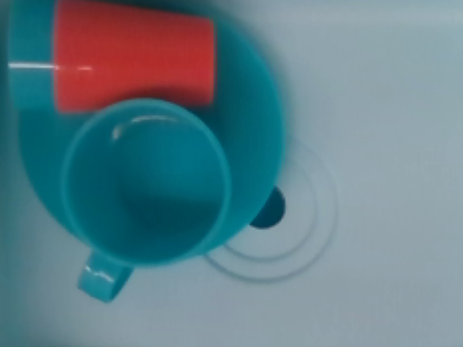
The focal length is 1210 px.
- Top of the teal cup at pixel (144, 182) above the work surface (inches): 3.3
